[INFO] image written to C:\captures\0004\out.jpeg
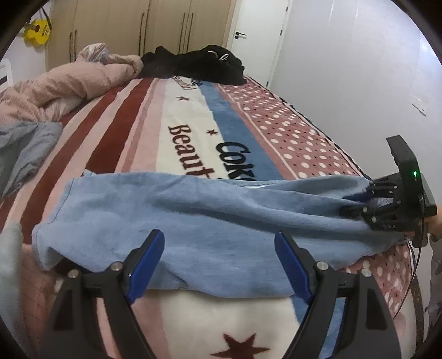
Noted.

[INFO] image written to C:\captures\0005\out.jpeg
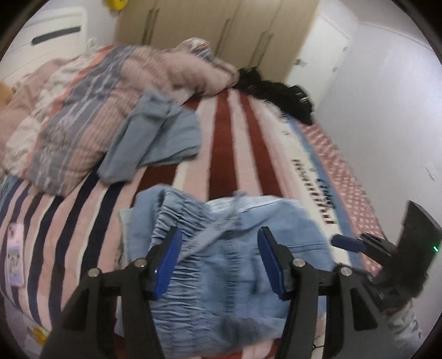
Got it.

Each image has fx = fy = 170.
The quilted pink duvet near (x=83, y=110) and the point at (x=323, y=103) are 3277 millimetres apart.
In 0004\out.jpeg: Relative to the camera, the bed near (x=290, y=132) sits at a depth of 435 millimetres.
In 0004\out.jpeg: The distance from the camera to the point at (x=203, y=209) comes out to 192 millimetres.
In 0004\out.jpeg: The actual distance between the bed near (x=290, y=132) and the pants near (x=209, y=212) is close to 371 millimetres.
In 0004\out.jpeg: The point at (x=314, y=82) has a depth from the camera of 1596 millimetres.
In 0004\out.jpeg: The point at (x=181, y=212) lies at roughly 193 millimetres from the camera.
